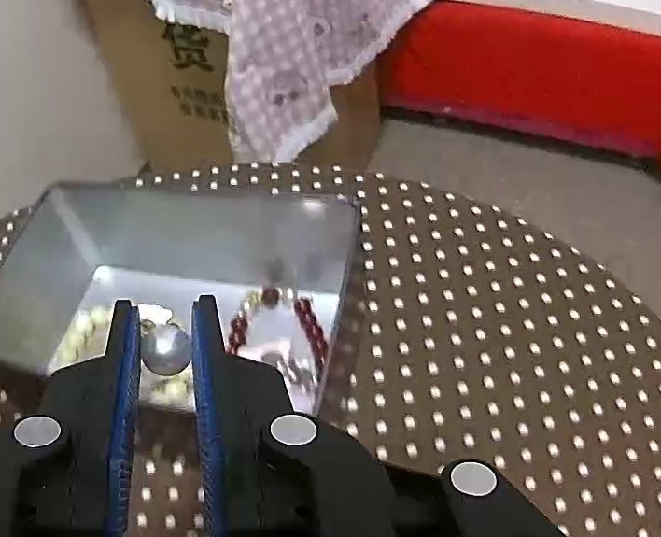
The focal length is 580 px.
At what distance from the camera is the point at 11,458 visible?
0.067m

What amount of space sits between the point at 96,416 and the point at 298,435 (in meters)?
0.031

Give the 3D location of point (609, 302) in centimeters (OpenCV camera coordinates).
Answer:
(13.7, 2.0, 25.7)

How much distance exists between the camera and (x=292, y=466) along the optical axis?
3.06 inches

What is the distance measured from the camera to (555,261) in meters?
0.274

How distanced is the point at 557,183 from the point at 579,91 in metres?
0.213

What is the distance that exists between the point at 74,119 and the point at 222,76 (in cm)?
32.5

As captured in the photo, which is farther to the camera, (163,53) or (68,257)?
(163,53)

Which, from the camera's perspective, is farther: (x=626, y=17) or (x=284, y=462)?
(x=626, y=17)

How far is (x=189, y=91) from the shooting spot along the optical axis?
1.022 m

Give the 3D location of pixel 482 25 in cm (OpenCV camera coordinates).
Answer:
(33.7, -47.3, 109.3)

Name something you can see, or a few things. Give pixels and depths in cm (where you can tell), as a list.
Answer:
- silver metal box (77, 281): 26.8 cm
- dark red bead bracelet (302, 314)
- grey pearl bead (165, 349): 11.5 cm

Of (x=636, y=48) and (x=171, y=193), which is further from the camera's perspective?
(x=636, y=48)

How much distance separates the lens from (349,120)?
117.7 cm

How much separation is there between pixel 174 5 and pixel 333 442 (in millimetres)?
800

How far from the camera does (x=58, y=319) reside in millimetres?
256

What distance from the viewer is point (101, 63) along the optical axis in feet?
3.403

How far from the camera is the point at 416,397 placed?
0.788 ft
